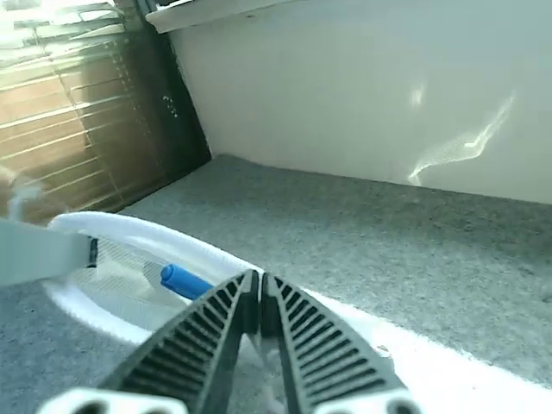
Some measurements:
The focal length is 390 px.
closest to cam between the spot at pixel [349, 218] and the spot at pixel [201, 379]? the spot at pixel [201, 379]
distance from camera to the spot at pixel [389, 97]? 45.9 cm
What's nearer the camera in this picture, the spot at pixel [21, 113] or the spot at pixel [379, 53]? the spot at pixel [379, 53]
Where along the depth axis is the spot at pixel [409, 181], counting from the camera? 49.9 cm
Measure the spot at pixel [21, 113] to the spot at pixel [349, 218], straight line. 50.0 cm
